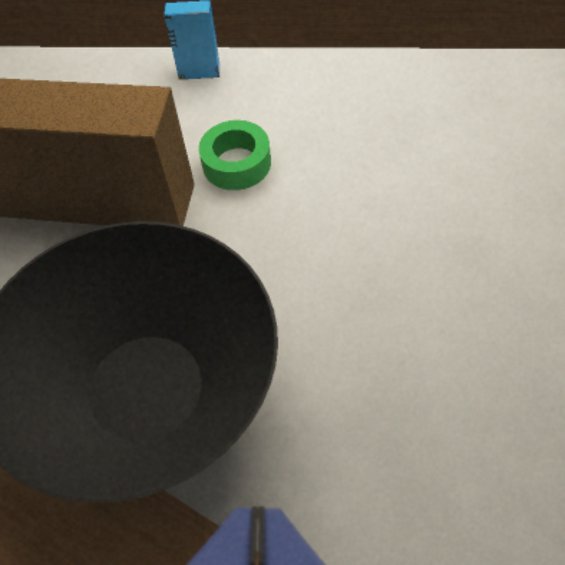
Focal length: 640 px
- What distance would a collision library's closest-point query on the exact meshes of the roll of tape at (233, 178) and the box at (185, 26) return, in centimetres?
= 7
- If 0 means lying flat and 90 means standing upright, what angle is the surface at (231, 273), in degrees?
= 59
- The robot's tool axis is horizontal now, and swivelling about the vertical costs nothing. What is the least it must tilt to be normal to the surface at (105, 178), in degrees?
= 0
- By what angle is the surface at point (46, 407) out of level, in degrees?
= 43
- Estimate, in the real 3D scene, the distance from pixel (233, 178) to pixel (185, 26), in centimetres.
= 13
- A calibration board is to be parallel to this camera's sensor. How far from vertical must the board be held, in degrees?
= 56
